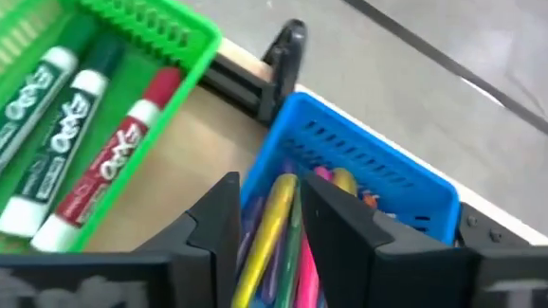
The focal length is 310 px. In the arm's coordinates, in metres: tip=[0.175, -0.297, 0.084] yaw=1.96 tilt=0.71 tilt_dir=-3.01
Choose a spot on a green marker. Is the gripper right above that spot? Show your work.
Green marker: pixel (287, 287)
Going straight down, the gripper lands at: (237, 206)
Gap right in the image ~ 0.029 m
Gap up in the image ~ -0.043 m
Image right, in the arm's axes = (cos(yaw), sin(yaw)) = (cos(1.96), sin(1.96)) = (-0.379, 0.925)
Image up, in the arm's axes = (-sin(yaw), cos(yaw)) = (-0.925, -0.379)
Move = gap right * image right + gap up * image up = 0.029 * (-0.379, 0.925) + (-0.043) * (-0.925, -0.379) = (0.029, 0.043) m
Goal = tip + move = (0.175, -0.297) + (0.029, 0.043) = (0.204, -0.254) m
Distance to move = sqrt(0.029**2 + 0.043**2) = 0.052 m
Lined up (within 0.02 m)? 0.052 >= 0.02, so no
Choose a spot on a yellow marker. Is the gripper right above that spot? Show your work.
Yellow marker: pixel (279, 203)
Going straight down, the gripper lands at: (237, 206)
Gap right in the image ~ 0.025 m
Gap up in the image ~ 0.003 m
Image right, in the arm's axes = (cos(yaw), sin(yaw)) = (cos(1.96), sin(1.96)) = (-0.379, 0.925)
Image up, in the arm's axes = (-sin(yaw), cos(yaw)) = (-0.925, -0.379)
Move = gap right * image right + gap up * image up = 0.025 * (-0.379, 0.925) + 0.003 * (-0.925, -0.379) = (-0.012, 0.022) m
Goal = tip + move = (0.175, -0.297) + (-0.012, 0.022) = (0.163, -0.275) m
Distance to move = sqrt((-0.012)**2 + 0.022**2) = 0.025 m
Lined up (within 0.02 m)? 0.025 >= 0.02, so no
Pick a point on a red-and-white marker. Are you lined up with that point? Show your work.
Red-and-white marker: pixel (55, 237)
Going straight down, the gripper lands at: (237, 206)
Gap right in the image ~ -0.092 m
Gap up in the image ~ -0.018 m
Image right, in the arm's axes = (cos(yaw), sin(yaw)) = (cos(1.96), sin(1.96)) = (-0.379, 0.925)
Image up, in the arm's axes = (-sin(yaw), cos(yaw)) = (-0.925, -0.379)
Move = gap right * image right + gap up * image up = -0.092 * (-0.379, 0.925) + (-0.018) * (-0.925, -0.379) = (0.052, -0.078) m
Goal = tip + move = (0.175, -0.297) + (0.052, -0.078) = (0.227, -0.375) m
Distance to move = sqrt(0.052**2 + (-0.078)**2) = 0.094 m
Lined up (within 0.02 m)? 0.094 >= 0.02, so no
